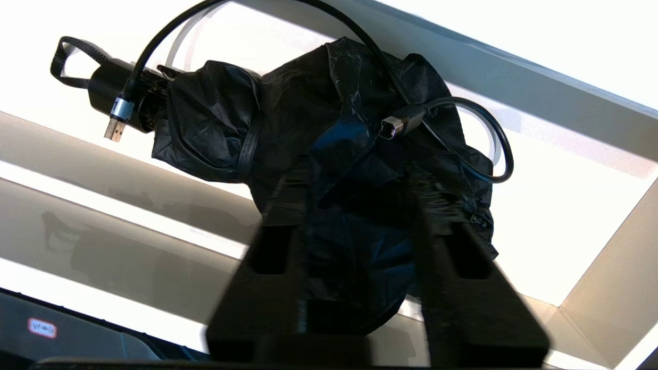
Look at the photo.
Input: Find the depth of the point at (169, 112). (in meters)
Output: Roughly 0.206 meters from the viewpoint.
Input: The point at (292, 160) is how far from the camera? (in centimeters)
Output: Estimated at 16.8 centimeters.
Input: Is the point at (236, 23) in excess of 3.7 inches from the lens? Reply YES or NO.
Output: YES.
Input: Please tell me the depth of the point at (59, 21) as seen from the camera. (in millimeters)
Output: Maybe 229 millimeters.
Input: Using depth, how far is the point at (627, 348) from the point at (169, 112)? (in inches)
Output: About 13.5 inches, straight-line.
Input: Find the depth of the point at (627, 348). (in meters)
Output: Maybe 0.237 meters.
